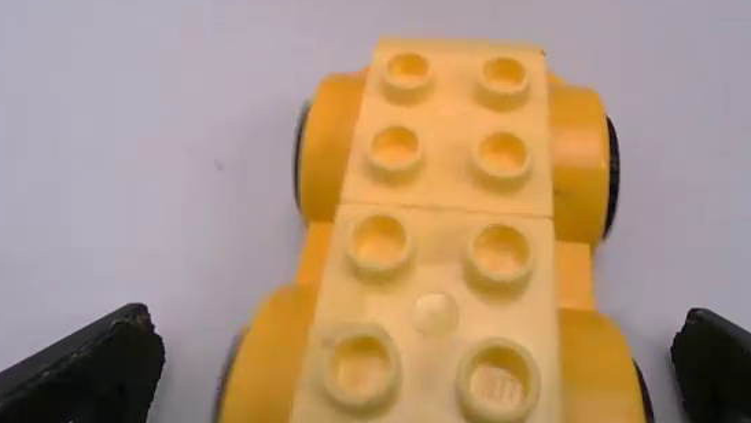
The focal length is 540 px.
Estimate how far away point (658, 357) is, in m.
0.10
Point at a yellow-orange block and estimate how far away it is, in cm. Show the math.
Pixel: (451, 131)
Endpoints: (358, 117), (548, 132)
Apparent size = sqrt((548 - 358)^2 + (132 - 117)^2) = 191 px
Real size: about 3.2 cm
Depth = focal length * real size / apparent size = 540 * 3.2 / 191 = 9.0 cm
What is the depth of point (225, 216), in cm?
12.6
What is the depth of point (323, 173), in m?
0.10
